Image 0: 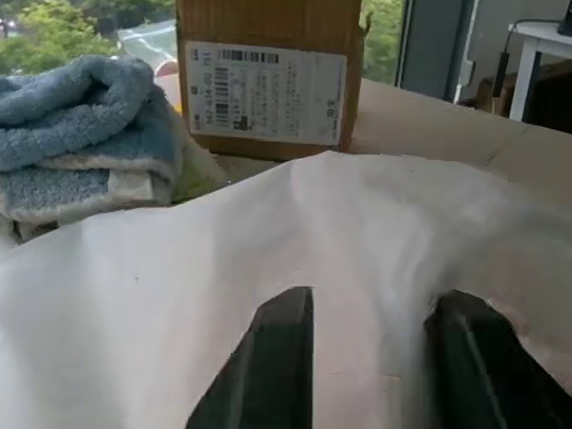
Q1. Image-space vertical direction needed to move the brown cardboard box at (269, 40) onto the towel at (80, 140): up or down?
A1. Down.

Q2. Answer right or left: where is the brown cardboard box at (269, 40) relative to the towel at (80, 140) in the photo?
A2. Right.

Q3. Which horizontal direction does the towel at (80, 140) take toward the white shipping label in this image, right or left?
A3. Right.

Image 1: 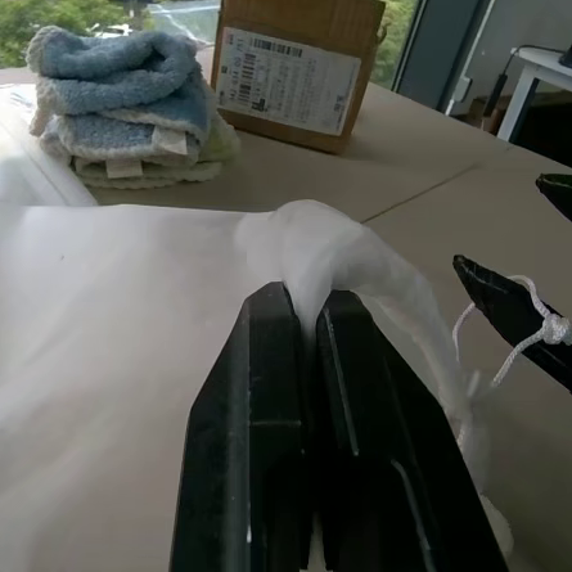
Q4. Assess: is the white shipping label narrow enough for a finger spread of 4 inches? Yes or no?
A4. Yes.

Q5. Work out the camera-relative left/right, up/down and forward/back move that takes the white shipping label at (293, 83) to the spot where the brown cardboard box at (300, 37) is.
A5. Right by 0.1 inches, up by 1.3 inches and back by 0.8 inches.

